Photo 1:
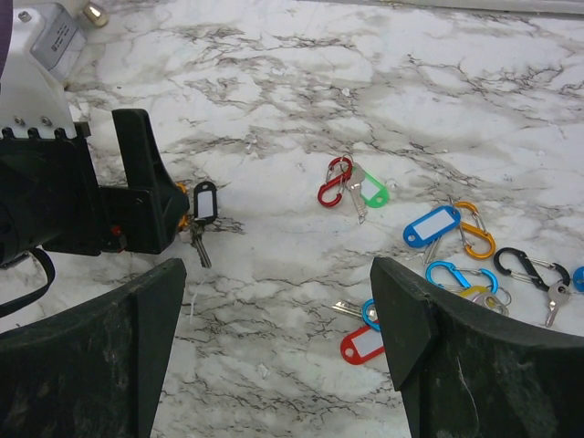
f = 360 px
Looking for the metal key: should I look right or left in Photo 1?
right

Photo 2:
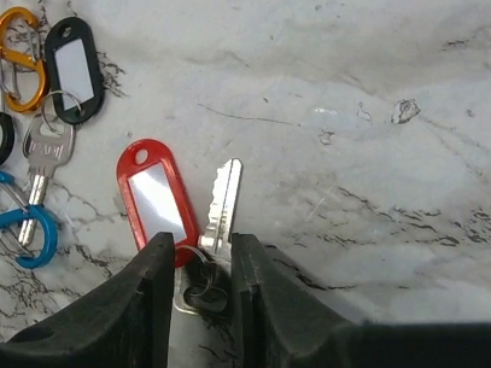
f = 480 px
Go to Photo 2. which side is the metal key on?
left

